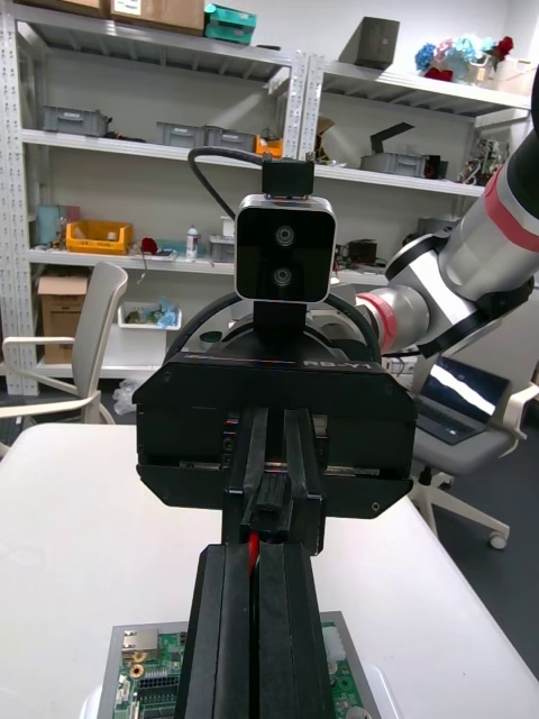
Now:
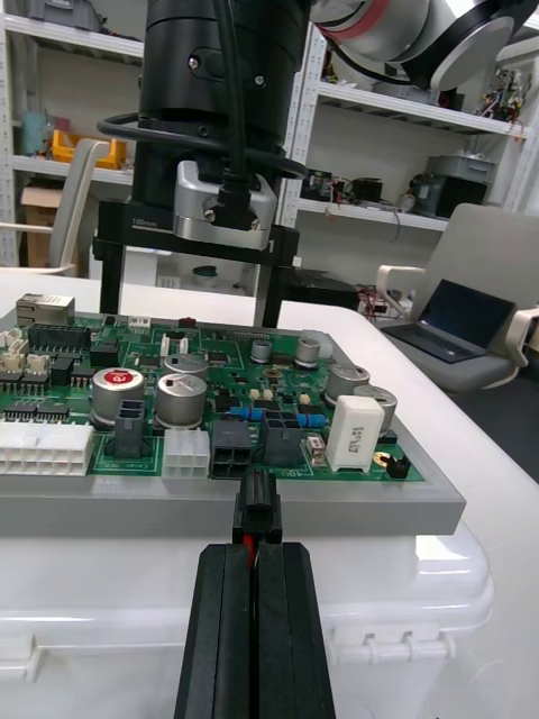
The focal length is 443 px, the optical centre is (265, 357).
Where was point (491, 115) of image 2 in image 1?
[474, 181]
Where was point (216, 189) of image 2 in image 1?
hidden
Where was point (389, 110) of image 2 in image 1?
[377, 184]
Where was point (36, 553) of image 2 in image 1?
out of view
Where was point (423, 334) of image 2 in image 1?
[425, 410]
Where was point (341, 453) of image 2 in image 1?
out of view
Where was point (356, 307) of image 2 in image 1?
hidden
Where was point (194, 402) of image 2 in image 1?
out of view
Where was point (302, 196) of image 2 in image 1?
hidden
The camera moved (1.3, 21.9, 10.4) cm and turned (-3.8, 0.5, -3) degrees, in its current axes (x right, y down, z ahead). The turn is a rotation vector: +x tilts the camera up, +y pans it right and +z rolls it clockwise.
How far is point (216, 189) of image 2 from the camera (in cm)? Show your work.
Same point in image 1: hidden, so can't triangulate
Depth by eye ≈ 17.0 cm
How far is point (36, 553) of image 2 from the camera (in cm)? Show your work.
Same point in image 1: out of view, so can't triangulate
Depth by eye ≈ 13.6 cm
